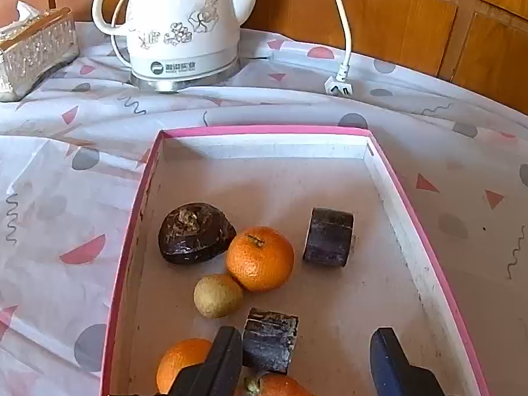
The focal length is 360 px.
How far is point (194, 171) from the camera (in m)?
0.286
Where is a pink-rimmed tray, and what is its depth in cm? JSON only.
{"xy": [366, 321], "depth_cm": 21.2}
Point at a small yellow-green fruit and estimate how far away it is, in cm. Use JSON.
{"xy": [218, 296], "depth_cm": 18.8}
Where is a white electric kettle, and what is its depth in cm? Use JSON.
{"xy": [184, 19], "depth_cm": 33.1}
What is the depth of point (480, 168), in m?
0.356
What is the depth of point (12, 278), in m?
0.197
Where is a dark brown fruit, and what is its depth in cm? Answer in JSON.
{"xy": [194, 233], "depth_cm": 21.1}
